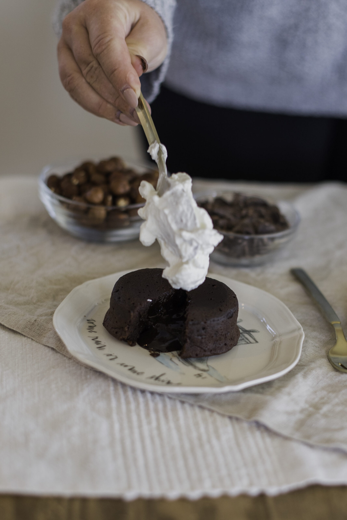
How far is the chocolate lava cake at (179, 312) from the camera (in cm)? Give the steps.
Edges: (110, 301), (239, 331)
Physical span ≈ 10.1 cm
Span in the image = √((239 - 110)² + (331 - 301)²) = 132 px
Focal length ≈ 810 px
Distance = focal length · physical span / span in the image = 810 · 10.1 / 132 = 62.0 cm
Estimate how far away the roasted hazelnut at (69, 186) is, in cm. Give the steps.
Edges: (64, 175), (75, 195)
Physical span ≈ 2.2 cm
Span in the image = √((75 - 64)² + (195 - 175)²) = 23 px
Distance = focal length · physical span / span in the image = 810 · 2.2 / 23 = 77.5 cm
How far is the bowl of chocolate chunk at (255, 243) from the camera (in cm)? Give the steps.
Edges: (198, 206), (292, 206)
Physical span ≈ 8.7 cm
Span in the image = 292 - 198 = 94 px
Distance = focal length · physical span / span in the image = 810 · 8.7 / 94 = 75.0 cm
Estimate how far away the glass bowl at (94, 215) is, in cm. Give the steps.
Edges: (42, 203), (144, 203)
Physical span ≈ 9.4 cm
Span in the image = 144 - 42 = 102 px
Distance = focal length · physical span / span in the image = 810 · 9.4 / 102 = 74.6 cm
